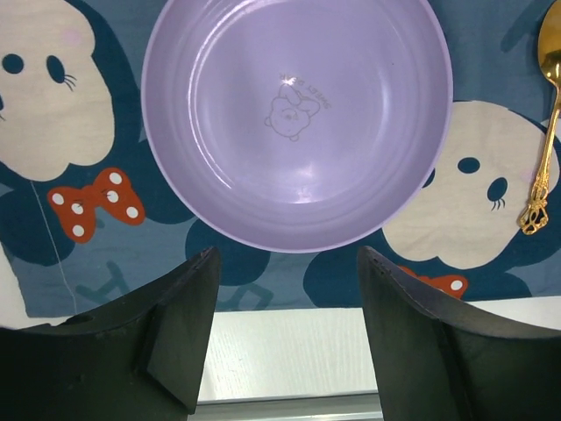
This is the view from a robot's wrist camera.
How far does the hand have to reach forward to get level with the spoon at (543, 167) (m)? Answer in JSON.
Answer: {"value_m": 0.104}
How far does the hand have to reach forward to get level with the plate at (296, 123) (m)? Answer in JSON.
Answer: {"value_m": 0.124}
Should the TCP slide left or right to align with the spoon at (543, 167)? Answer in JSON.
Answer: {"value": "right"}
